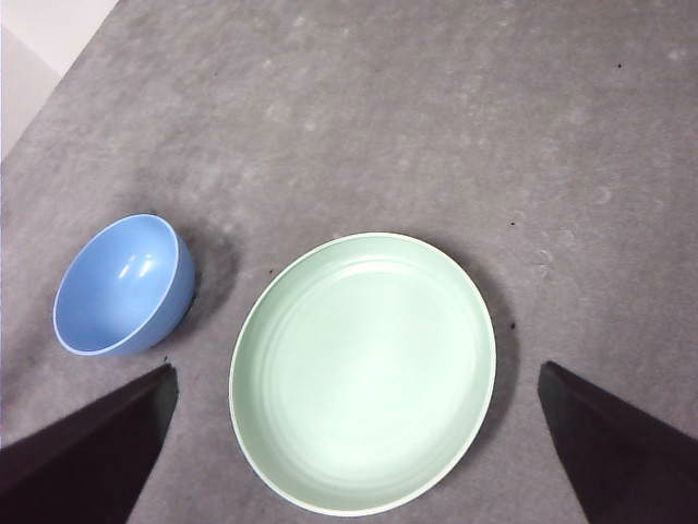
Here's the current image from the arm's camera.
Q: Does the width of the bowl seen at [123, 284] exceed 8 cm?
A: yes
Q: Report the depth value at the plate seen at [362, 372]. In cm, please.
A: 35.9 cm
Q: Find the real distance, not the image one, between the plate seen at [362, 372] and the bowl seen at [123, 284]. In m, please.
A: 0.273 m
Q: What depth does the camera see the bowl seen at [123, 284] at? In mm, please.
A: 487 mm
